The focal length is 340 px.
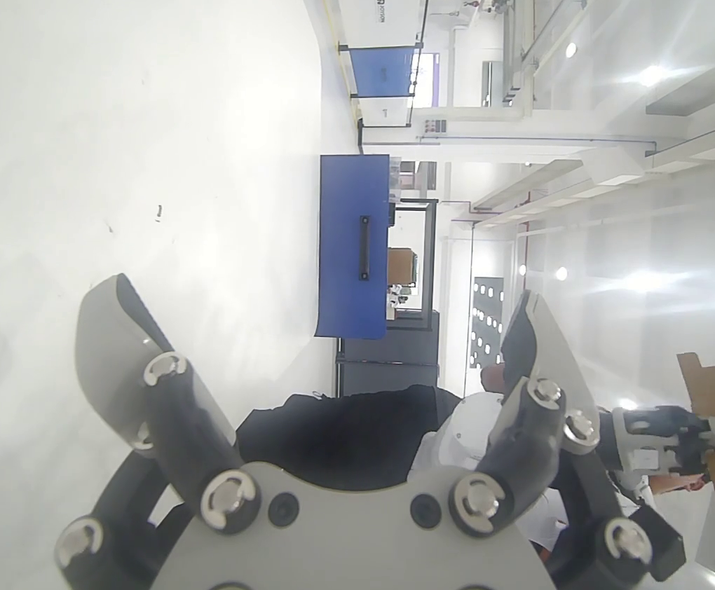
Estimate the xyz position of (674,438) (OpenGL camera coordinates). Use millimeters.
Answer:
(287, -131, -290)

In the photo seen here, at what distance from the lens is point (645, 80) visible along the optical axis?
4.42 metres

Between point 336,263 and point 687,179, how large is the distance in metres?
6.66

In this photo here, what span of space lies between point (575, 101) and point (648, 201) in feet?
6.90

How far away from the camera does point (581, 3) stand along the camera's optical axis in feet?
13.59

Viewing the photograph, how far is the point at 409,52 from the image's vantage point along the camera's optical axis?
4.23 meters

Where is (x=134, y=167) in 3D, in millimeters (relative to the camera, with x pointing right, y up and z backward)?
(-134, 76, -193)

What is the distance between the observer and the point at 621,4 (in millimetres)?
4154

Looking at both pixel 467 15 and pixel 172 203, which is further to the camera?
pixel 467 15

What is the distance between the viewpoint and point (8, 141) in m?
0.12

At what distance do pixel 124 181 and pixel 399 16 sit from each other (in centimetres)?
471.3

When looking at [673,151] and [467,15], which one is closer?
[673,151]

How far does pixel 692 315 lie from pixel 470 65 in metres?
5.41

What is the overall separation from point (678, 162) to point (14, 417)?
7036mm

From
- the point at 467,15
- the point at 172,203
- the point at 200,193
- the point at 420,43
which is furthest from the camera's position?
the point at 467,15

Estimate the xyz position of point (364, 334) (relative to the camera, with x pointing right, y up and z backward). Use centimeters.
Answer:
(1.5, -8.8, -75.7)

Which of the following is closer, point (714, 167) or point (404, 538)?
point (404, 538)

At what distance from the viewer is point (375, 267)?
0.73 m

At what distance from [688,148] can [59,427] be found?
6981 millimetres

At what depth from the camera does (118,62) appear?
17.2 cm

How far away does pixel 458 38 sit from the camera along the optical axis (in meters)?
5.62

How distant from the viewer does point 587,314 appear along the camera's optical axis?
20.834 ft

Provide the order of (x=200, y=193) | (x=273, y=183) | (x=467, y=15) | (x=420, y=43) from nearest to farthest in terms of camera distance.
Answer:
(x=200, y=193)
(x=273, y=183)
(x=420, y=43)
(x=467, y=15)
